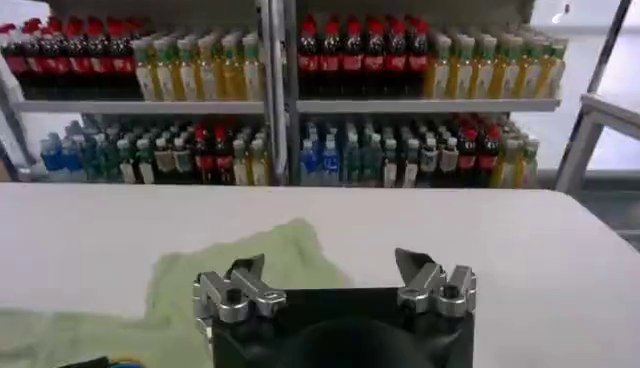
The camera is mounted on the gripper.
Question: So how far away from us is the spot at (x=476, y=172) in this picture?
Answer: It's about 121.3 cm away.

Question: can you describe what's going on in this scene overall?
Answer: a gripper with two metal-jointed fingers is pointed at a white table with a rumpled light green cloth on it. behind the table are shelves lined with rows of bottled drinks in dark, yellow, blue and green colours.

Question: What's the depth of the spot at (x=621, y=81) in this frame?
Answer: Its depth is about 170.9 cm.

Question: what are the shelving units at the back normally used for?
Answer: they're normally used for storing or displaying goods so they're easy to see and reach.

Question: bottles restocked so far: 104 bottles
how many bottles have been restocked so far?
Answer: 104 bottles

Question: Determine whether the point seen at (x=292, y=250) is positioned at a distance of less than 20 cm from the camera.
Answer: No

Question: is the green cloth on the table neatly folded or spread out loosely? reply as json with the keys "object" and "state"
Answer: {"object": "green cloth", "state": "spread out loosely"}

